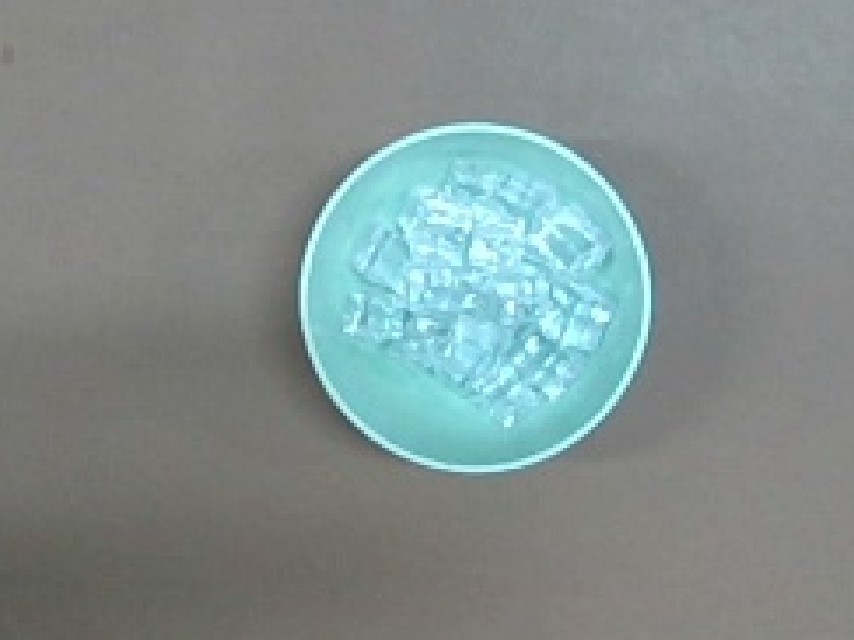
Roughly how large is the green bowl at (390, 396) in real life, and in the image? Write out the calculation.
Real size ≈ 13.6 cm
Opposite edges: (302, 297), (649, 297)
Size in pixels = 649 − 302 = 347 px
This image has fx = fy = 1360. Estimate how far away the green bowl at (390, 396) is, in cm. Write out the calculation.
Distance from the camera = focal length × real size ÷ size in pixels = 1360 × 13.6 ÷ 347 = 53.3 cm
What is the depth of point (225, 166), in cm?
56.4
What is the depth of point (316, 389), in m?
0.58
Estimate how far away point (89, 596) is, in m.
0.59
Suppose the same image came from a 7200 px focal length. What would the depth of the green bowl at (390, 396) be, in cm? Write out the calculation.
Distance from the camera = focal length × real size ÷ size in pixels = 7200 × 13.6 ÷ 347 = 282.2 cm
